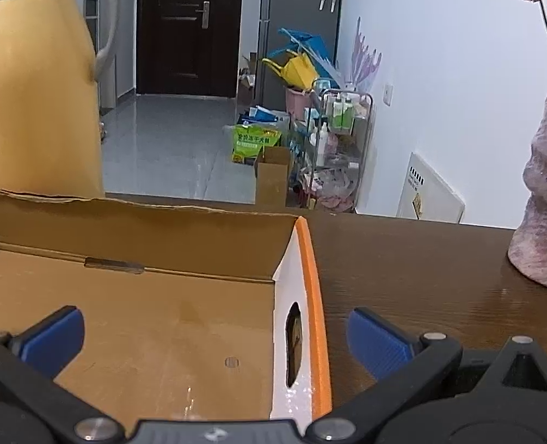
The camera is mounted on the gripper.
What is the distance between the camera and point [160, 155] in cm? Number only. 278
Which is nearer in depth, point [75, 154] or point [280, 12]? point [75, 154]
Does point [172, 411] lie farther from the camera than point [420, 196]? no
Please compare point [134, 207] and point [463, 171] and say which is nearer to the camera. point [134, 207]
